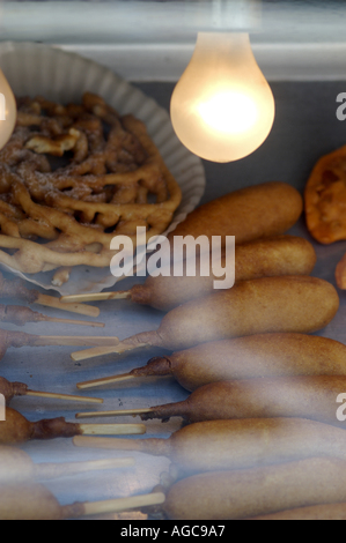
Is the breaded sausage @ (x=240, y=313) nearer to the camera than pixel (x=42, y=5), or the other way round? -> Out of pixel (x=42, y=5) and the breaded sausage @ (x=240, y=313), closest to the camera is pixel (x=42, y=5).
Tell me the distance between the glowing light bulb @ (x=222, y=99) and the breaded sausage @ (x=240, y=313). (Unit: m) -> A string stretched from the glowing light bulb @ (x=222, y=99) to the breaded sausage @ (x=240, y=313) would measure 0.155 meters.
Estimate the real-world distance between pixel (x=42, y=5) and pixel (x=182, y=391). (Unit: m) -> The segment joining pixel (x=42, y=5) and pixel (x=182, y=391) has a length of 0.270 meters.
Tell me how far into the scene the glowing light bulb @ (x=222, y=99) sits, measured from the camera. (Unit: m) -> Relative to the camera, the glowing light bulb @ (x=222, y=99) sits at a depth of 0.473 meters.
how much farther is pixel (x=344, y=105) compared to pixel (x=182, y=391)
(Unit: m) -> Subtracting the depth of pixel (x=182, y=391) from that of pixel (x=344, y=105) gives 0.178 meters.
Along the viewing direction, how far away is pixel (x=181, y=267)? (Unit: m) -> Pixel (x=181, y=267) is at a depth of 0.572 meters.
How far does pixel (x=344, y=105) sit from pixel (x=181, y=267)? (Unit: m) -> Pixel (x=181, y=267) and pixel (x=344, y=105) are 0.256 meters apart.
